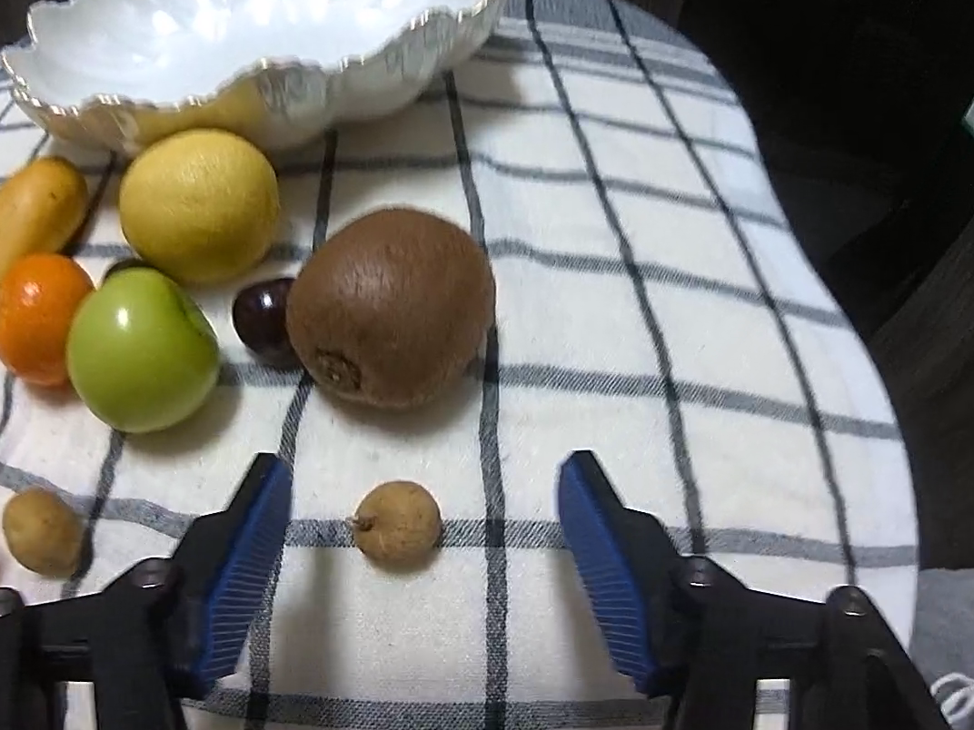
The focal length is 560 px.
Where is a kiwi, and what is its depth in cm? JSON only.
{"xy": [392, 307], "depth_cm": 14.1}
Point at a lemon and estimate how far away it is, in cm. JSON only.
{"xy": [199, 200], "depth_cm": 16.8}
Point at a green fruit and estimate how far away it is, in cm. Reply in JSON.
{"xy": [139, 348], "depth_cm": 13.8}
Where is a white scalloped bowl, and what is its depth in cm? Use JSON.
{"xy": [265, 28], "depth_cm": 31.7}
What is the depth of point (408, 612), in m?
0.135
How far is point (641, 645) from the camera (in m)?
0.064
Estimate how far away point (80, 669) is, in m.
0.058
